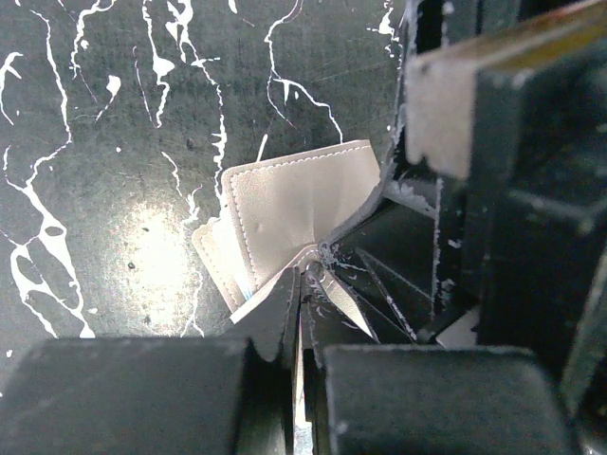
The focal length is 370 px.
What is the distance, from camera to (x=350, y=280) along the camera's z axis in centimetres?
12.8

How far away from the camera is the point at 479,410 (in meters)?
0.030

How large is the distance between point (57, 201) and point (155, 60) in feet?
0.235

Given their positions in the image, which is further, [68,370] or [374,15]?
[374,15]

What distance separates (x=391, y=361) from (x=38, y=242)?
17.1 centimetres

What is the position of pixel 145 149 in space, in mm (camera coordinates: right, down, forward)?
(-67, -34, 155)

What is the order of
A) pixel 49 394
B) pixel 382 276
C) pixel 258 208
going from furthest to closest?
1. pixel 258 208
2. pixel 382 276
3. pixel 49 394

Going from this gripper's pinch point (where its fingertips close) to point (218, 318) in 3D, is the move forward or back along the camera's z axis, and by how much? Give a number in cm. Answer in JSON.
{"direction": "forward", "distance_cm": 2.0}

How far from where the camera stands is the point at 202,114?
0.156 metres

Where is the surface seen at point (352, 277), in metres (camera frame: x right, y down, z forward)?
(0.016, 0.016, 0.126)

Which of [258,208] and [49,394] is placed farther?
[258,208]

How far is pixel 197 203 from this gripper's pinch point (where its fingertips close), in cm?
5.6

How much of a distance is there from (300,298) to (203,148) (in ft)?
0.275

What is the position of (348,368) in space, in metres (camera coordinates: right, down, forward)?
(0.004, 0.012, 0.033)

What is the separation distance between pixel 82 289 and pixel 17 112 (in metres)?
0.077

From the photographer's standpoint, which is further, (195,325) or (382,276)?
(195,325)

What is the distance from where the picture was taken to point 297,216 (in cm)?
15.2

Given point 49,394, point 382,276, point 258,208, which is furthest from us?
point 258,208

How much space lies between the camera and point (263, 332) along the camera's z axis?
0.274 ft

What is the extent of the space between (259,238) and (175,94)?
7.0cm

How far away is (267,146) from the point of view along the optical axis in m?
0.162

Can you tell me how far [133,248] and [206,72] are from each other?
0.267ft

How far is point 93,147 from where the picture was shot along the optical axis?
0.152 m

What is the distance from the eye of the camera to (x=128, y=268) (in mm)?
160

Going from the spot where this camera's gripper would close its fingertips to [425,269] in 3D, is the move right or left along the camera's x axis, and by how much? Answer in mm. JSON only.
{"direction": "right", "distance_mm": 32}

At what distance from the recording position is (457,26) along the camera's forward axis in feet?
0.143

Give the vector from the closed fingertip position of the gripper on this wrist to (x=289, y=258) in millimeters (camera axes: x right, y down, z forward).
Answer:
(-4, -8, 5)
